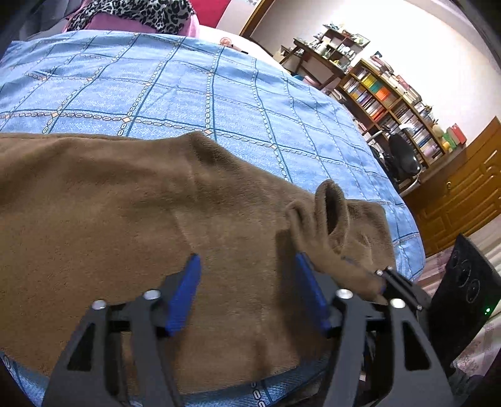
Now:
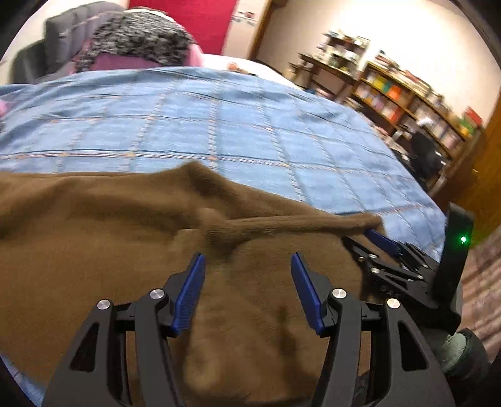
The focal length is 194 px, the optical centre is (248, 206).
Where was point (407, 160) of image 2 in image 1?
[382, 159]
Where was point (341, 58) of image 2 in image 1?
[336, 51]
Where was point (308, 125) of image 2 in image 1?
[296, 112]
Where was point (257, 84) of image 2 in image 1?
[252, 63]
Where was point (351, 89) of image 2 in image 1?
[339, 82]
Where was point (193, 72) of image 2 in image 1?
[191, 43]
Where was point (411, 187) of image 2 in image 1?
[384, 185]
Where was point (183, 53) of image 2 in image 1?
[182, 22]
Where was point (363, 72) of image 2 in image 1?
[354, 68]
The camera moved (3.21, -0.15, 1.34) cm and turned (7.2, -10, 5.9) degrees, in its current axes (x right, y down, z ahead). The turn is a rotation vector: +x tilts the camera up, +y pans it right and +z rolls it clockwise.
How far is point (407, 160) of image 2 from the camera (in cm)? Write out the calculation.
In image 1: (382, 159)
Lens distortion: too large to triangulate
Depth by eye ≈ 109.3 cm
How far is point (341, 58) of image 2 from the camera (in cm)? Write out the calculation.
In image 1: (336, 51)
Lens distortion: too large to triangulate
Depth by eye ≈ 201.3 cm
